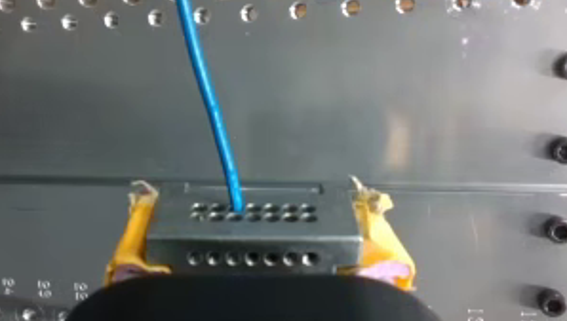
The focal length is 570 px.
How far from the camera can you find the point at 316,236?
0.370 ft

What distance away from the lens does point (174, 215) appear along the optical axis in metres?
0.119

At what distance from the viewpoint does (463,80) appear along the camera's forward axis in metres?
0.221

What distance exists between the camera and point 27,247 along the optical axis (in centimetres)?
27.5

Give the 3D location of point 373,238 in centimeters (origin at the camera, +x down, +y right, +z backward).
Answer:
(1.6, 1.9, -11.8)

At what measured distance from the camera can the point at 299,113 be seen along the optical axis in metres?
0.236

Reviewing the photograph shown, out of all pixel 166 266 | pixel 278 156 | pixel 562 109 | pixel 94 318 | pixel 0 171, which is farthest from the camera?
pixel 0 171

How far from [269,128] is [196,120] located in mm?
32

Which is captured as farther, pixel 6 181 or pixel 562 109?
pixel 6 181

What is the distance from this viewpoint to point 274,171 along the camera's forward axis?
24.3 centimetres

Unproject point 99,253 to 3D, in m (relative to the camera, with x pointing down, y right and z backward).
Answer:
(0.045, -0.088, -0.268)

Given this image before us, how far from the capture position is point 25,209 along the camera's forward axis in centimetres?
27.1

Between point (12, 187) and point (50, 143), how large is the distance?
0.032 metres

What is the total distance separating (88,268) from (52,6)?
0.123m

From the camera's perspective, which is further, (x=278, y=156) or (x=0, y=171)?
(x=0, y=171)

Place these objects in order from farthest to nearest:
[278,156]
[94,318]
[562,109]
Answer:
[278,156] → [562,109] → [94,318]

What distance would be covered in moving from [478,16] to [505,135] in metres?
0.046

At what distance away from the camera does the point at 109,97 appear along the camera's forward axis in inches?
9.88

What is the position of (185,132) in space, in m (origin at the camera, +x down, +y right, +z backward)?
(-0.012, -0.043, -0.247)

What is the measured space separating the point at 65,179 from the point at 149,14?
88 millimetres

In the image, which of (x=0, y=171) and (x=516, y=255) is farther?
(x=0, y=171)

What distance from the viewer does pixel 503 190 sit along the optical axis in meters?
0.227

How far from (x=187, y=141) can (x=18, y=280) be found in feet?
0.392
